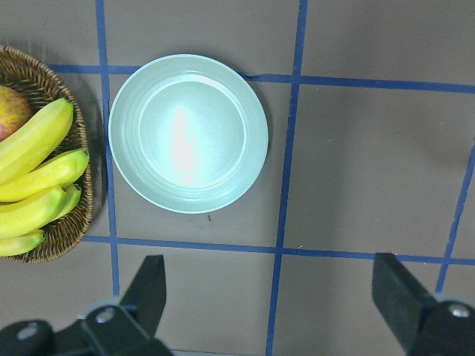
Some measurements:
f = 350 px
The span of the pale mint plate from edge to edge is 196 millimeters.
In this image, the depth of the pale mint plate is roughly 447 millimeters.
